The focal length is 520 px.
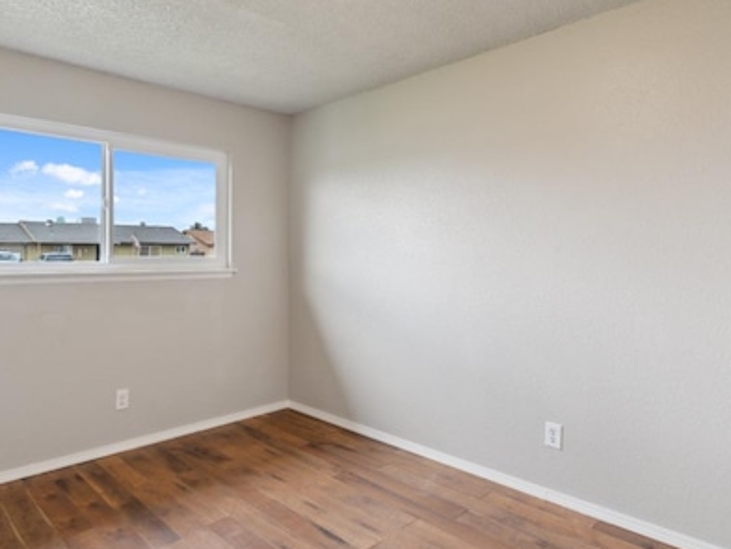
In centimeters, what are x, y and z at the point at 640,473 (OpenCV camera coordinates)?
(119, 87, 245)

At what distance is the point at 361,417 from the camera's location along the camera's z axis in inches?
142

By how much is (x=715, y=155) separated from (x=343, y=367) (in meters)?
2.42

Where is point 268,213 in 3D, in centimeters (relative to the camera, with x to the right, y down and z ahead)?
(-76, -48, 393)

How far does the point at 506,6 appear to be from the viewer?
234 centimetres

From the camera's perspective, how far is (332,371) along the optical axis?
12.3 ft

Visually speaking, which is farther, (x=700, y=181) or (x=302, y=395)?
(x=302, y=395)

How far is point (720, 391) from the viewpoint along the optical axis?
2250 mm

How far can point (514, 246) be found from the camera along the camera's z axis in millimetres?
2801

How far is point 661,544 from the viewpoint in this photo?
2.37 metres

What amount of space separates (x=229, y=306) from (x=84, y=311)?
1019mm

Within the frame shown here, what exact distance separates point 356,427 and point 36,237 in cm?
235

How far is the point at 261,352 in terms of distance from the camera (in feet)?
12.8

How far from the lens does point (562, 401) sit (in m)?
2.67

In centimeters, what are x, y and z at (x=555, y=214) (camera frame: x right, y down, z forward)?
(92, -30, 266)

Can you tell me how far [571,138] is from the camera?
2.59 meters

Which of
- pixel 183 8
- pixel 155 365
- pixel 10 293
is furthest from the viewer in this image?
pixel 155 365

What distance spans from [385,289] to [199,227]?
1387 mm

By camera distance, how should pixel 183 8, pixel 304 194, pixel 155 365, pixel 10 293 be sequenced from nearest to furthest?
pixel 183 8 < pixel 10 293 < pixel 155 365 < pixel 304 194

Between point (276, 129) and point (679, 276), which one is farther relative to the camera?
point (276, 129)

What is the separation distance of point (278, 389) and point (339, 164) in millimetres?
1800

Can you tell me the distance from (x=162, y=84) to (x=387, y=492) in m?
2.77
